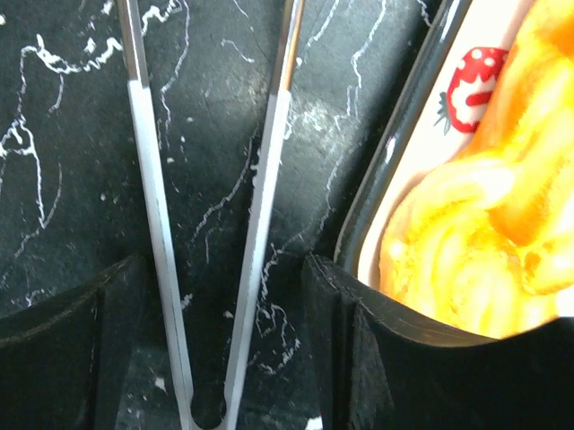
Is the long braided orange loaf seen at x=502, y=230 within a radius of 40 mm around the gripper fingertips? No.
